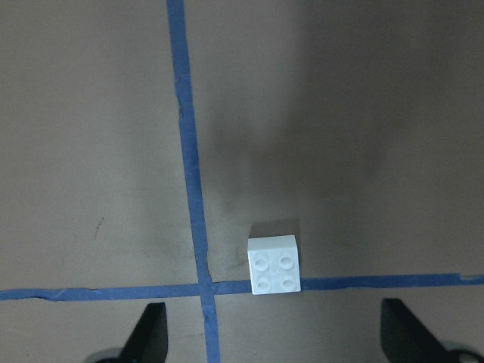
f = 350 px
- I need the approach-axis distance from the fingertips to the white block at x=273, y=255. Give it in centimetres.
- Approximately 6.3 cm.
